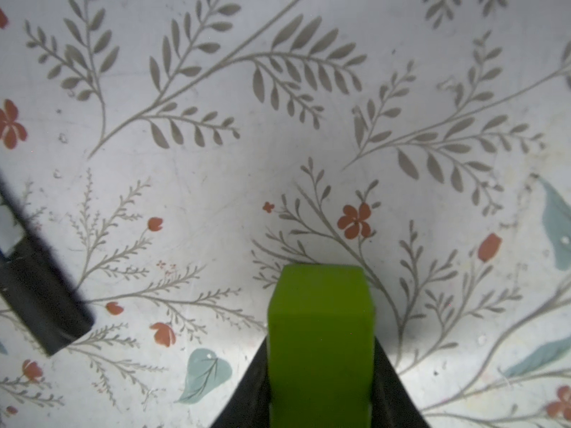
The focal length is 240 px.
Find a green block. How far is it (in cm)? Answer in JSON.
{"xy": [320, 314], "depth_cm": 6.4}
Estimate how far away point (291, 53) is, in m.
0.081
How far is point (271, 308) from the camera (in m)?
0.066
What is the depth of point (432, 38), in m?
0.076
